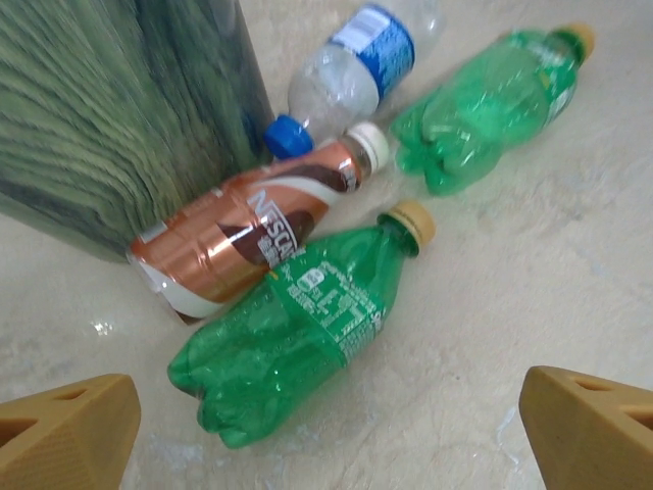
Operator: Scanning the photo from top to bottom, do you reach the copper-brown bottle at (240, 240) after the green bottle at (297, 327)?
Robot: no
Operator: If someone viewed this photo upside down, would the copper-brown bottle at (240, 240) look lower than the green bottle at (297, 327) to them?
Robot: yes
